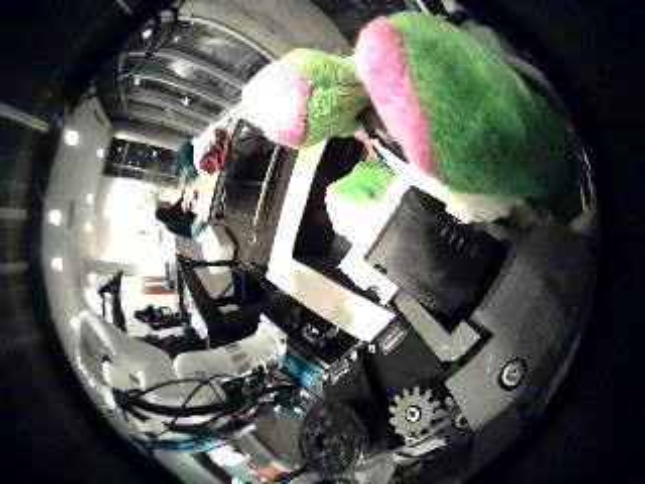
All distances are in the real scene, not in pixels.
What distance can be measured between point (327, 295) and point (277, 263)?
233 mm

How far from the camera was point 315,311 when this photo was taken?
0.445 m

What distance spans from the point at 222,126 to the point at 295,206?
139.4 centimetres

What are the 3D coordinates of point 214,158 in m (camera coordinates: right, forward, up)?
(-0.930, 1.066, 0.709)

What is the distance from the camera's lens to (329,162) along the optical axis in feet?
1.031

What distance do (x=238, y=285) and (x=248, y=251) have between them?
0.594 meters

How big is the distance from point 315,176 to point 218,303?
151.4 cm

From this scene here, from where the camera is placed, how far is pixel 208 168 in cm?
107.5

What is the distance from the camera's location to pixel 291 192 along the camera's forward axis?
20.90 inches

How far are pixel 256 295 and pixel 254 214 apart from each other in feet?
3.225

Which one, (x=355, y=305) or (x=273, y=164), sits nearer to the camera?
(x=355, y=305)

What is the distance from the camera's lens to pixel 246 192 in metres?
1.987

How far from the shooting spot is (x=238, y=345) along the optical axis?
0.366m

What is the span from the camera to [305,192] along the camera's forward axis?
495mm

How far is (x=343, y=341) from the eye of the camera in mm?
715

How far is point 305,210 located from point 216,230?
2368 millimetres

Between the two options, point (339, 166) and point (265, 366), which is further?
point (265, 366)

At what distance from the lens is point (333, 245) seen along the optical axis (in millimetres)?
417

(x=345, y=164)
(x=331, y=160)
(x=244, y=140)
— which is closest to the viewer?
(x=331, y=160)

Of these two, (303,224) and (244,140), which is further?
(244,140)

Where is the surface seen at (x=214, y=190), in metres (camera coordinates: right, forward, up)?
(-0.893, 1.091, 0.407)

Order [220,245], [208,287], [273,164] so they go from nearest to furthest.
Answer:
[273,164], [220,245], [208,287]

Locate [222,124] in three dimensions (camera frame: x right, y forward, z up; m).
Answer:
(-0.943, 1.072, 1.110)
